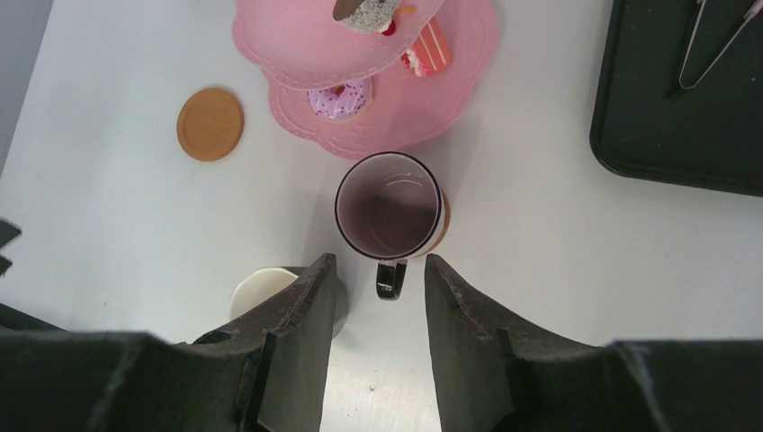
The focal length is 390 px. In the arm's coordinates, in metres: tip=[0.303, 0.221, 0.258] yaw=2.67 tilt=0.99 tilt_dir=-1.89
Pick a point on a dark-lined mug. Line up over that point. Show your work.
Dark-lined mug: pixel (389, 206)
Going straight down, the gripper lands at: (438, 252)
Error right in the picture ~ -0.049 m
Error up in the picture ~ 0.048 m
Picture right, in the arm's axes = (cos(yaw), sin(yaw)) = (cos(2.67), sin(2.67)) = (-0.891, 0.454)
Picture up, in the arm's axes = (-sin(yaw), cos(yaw)) = (-0.454, -0.891)
Move = error right * picture right + error up * picture up = -0.049 * (-0.891, 0.454) + 0.048 * (-0.454, -0.891) = (0.022, -0.065) m
New position = tip + move = (0.303, 0.221) + (0.022, -0.065) = (0.325, 0.156) m
Distance to move = sqrt(0.022**2 + (-0.065)**2) = 0.069 m
Lined up to begin with (within 0.02 m)? 0.069 >= 0.02, so no
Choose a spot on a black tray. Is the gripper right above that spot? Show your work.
Black tray: pixel (665, 117)
Going straight down, the gripper lands at: (438, 252)
Error right in the picture ~ 0.212 m
Error up in the picture ~ 0.125 m
Picture right, in the arm's axes = (cos(yaw), sin(yaw)) = (cos(2.67), sin(2.67)) = (-0.891, 0.454)
Picture up, in the arm's axes = (-sin(yaw), cos(yaw)) = (-0.454, -0.891)
Move = error right * picture right + error up * picture up = 0.212 * (-0.891, 0.454) + 0.125 * (-0.454, -0.891) = (-0.246, -0.015) m
New position = tip + move = (0.303, 0.221) + (-0.246, -0.015) = (0.057, 0.206) m
Distance to move = sqrt((-0.246)**2 + (-0.015)**2) = 0.246 m
Lined up (within 0.02 m)? 0.246 >= 0.02, so no
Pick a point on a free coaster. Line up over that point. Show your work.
Free coaster: pixel (210, 123)
Going straight down, the gripper lands at: (438, 252)
Error right in the picture ~ -0.270 m
Error up in the picture ~ 0.154 m
Picture right, in the arm's axes = (cos(yaw), sin(yaw)) = (cos(2.67), sin(2.67)) = (-0.891, 0.454)
Picture up, in the arm's axes = (-sin(yaw), cos(yaw)) = (-0.454, -0.891)
Move = error right * picture right + error up * picture up = -0.270 * (-0.891, 0.454) + 0.154 * (-0.454, -0.891) = (0.171, -0.260) m
New position = tip + move = (0.303, 0.221) + (0.171, -0.260) = (0.474, -0.039) m
Distance to move = sqrt(0.171**2 + (-0.260)**2) = 0.311 m
Lined up to begin with (within 0.02 m)? 0.311 >= 0.02, so no
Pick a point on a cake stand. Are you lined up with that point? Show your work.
Cake stand: pixel (405, 113)
Going straight down, the gripper lands at: (438, 252)
Error right in the picture ~ -0.033 m
Error up in the picture ~ 0.146 m
Picture right, in the arm's axes = (cos(yaw), sin(yaw)) = (cos(2.67), sin(2.67)) = (-0.891, 0.454)
Picture up, in the arm's axes = (-sin(yaw), cos(yaw)) = (-0.454, -0.891)
Move = error right * picture right + error up * picture up = -0.033 * (-0.891, 0.454) + 0.146 * (-0.454, -0.891) = (-0.037, -0.145) m
New position = tip + move = (0.303, 0.221) + (-0.037, -0.145) = (0.266, 0.076) m
Distance to move = sqrt((-0.037)**2 + (-0.145)**2) = 0.150 m
Lined up (within 0.02 m)? 0.150 >= 0.02, so no
